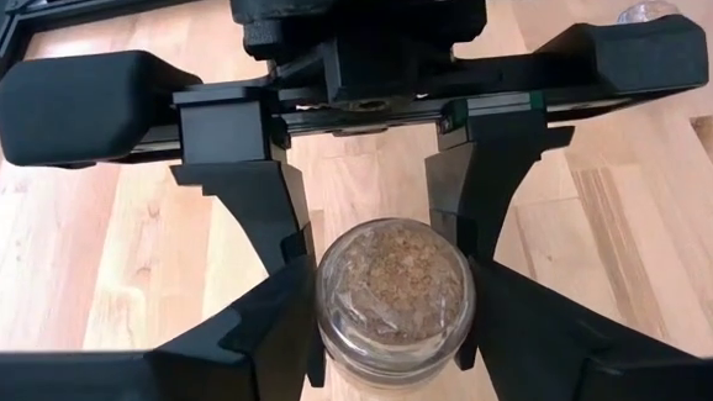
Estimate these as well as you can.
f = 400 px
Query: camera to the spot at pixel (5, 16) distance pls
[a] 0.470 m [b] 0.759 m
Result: a
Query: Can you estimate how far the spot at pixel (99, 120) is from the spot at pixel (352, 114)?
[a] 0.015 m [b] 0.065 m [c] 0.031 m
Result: b
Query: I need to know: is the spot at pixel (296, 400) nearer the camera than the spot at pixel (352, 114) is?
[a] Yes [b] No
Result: a
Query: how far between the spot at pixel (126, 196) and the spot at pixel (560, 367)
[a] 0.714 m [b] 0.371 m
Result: b
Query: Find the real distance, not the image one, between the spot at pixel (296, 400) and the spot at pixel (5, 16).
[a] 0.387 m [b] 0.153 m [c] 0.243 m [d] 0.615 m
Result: d
